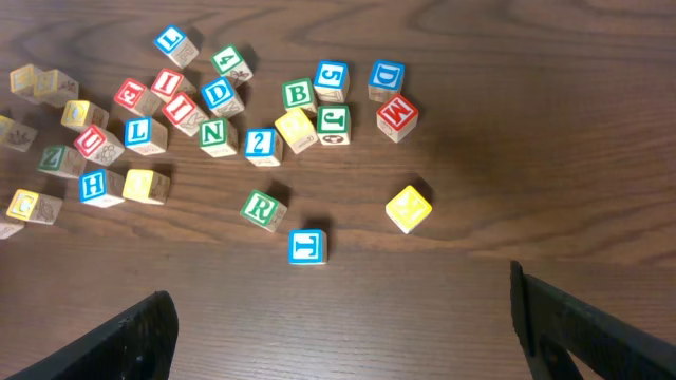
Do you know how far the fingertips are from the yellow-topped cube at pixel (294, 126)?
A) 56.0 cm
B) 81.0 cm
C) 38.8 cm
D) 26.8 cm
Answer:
D
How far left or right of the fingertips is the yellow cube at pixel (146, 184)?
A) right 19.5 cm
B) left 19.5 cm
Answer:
B
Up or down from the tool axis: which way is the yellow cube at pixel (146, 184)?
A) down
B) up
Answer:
A
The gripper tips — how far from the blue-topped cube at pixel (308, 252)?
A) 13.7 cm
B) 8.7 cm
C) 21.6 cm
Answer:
C
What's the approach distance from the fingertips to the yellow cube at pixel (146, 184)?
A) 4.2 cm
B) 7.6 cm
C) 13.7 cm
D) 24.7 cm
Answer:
D
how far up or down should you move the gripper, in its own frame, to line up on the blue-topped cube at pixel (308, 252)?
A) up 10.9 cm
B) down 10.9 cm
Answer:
B
